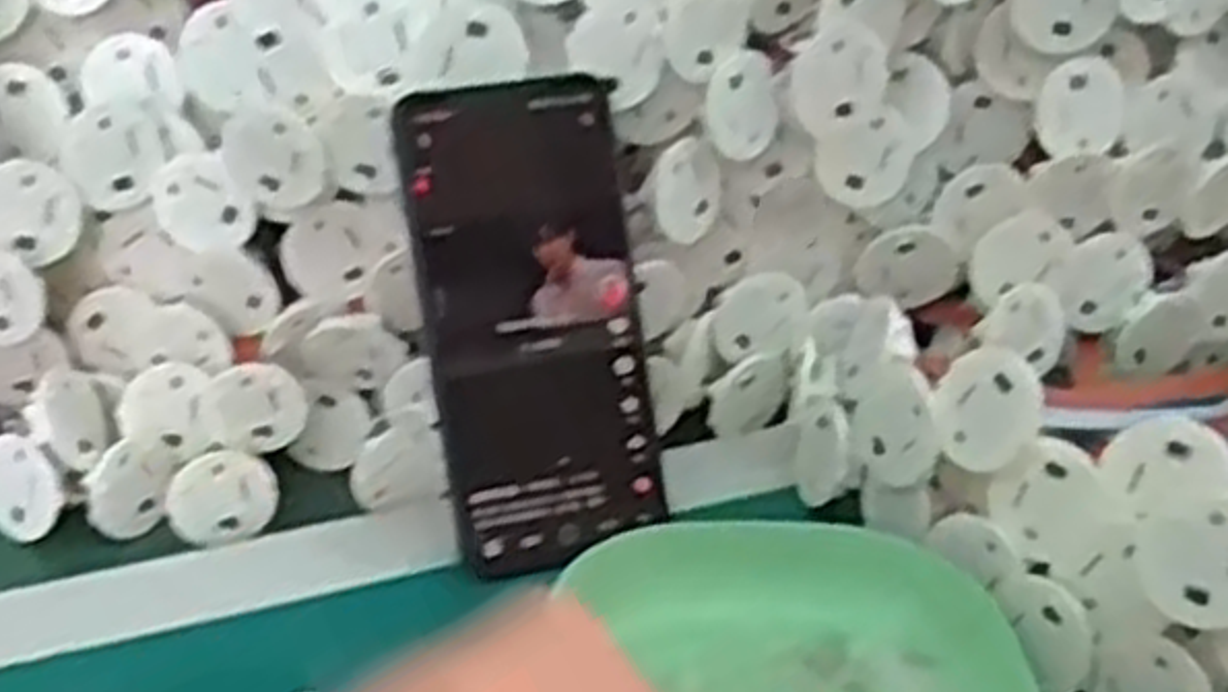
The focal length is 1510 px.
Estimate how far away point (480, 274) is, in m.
0.516
